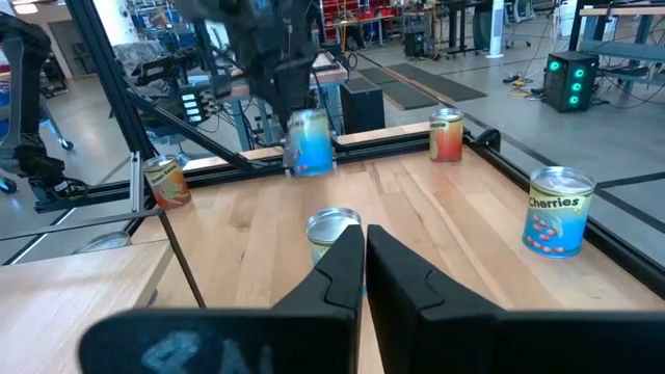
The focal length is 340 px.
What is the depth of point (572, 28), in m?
3.316
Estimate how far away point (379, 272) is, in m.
0.084
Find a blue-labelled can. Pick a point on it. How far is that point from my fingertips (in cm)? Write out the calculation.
Where the fingertips would meet: pixel (365, 244), depth: about 10.9 cm
Blue-labelled can: pixel (562, 185), depth: about 40.5 cm
Ahead = object depth - fingertip depth = 40.5 - 10.9 = 29.6 cm
Right of the fingertips: about 26.6 cm
Down from the fingertips: about -1.9 cm
Straight-line distance = sqrt(ahead^2 + right^2 + down^2) = sqrt(29.6^2 + 26.6^2 + (-1.9)^2) = 39.8 cm
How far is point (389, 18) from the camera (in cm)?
516.8
